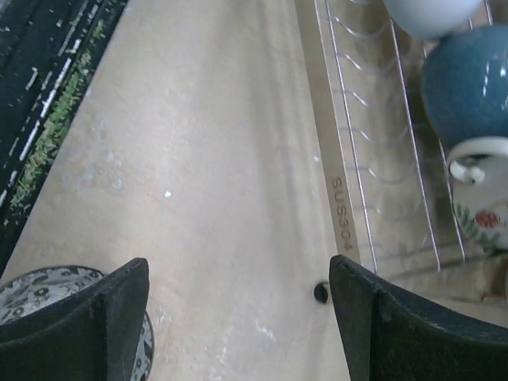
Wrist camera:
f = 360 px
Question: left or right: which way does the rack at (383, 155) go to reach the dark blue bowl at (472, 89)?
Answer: right

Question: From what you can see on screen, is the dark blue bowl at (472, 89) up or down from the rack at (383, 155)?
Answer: up

